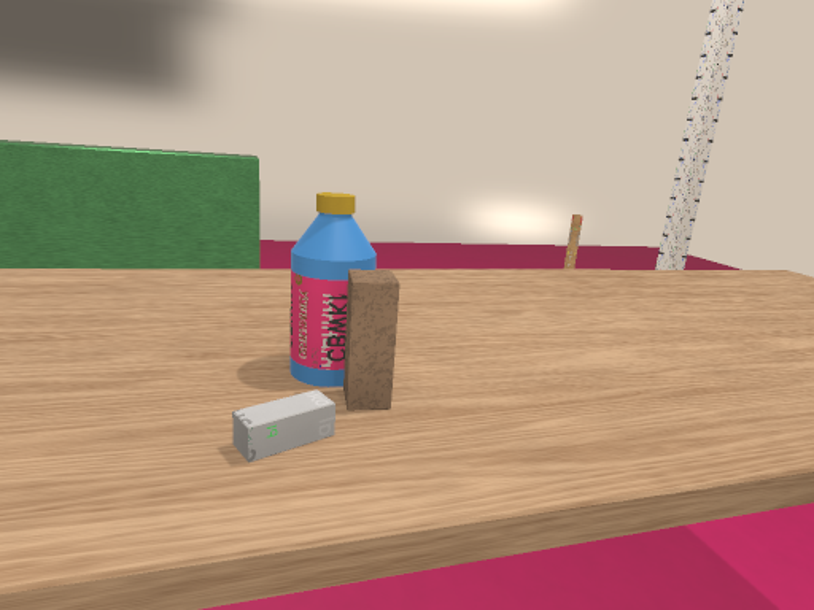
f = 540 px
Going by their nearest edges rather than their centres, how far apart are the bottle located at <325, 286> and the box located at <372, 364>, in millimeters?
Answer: About 4 mm.
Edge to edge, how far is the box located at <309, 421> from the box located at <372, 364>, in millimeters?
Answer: About 26 mm.
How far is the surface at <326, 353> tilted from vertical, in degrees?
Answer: About 0 deg.
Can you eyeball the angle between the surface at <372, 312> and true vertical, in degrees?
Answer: About 0 deg.
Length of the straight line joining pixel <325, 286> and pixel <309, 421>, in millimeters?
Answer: About 107 mm.
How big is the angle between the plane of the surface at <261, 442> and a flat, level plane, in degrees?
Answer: About 90 deg.
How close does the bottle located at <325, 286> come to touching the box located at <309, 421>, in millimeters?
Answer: About 53 mm.
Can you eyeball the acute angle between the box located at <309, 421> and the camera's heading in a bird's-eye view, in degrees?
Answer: About 50 deg.
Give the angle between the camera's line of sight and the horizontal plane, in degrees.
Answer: About 17 deg.
